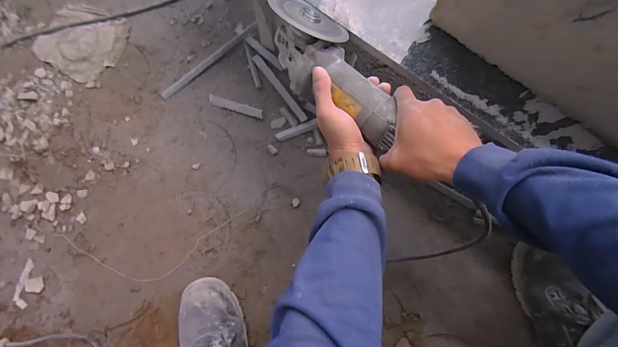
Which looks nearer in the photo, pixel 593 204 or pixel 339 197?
pixel 593 204

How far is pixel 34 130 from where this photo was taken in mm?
638

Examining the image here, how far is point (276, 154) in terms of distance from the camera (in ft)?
2.078

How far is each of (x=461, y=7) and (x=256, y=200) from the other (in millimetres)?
460

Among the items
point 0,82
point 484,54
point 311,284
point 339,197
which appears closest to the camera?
point 311,284

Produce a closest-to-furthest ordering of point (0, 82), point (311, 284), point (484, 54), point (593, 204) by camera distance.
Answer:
point (593, 204) < point (311, 284) < point (484, 54) < point (0, 82)

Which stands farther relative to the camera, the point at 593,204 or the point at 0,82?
the point at 0,82

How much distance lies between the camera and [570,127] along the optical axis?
37.6 centimetres

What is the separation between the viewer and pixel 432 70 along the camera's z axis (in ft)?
1.274

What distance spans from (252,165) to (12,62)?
59.0 cm

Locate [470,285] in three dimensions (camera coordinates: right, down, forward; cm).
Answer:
(31.3, 21.7, 58.7)

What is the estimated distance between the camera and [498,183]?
9.45 inches

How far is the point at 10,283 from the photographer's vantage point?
60.0 cm

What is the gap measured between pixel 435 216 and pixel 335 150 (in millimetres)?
353

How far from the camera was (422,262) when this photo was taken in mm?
592

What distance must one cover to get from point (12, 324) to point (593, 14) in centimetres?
96.9

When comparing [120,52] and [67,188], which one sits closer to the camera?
[67,188]

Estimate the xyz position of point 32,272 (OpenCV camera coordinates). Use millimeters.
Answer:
(-553, 198, 606)

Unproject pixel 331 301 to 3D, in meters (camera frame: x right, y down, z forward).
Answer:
(0.020, 0.113, 0.265)

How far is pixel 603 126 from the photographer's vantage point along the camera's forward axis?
355 millimetres

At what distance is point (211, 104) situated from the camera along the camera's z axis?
0.658 meters

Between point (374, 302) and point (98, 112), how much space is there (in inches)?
27.01

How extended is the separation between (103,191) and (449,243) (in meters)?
0.698
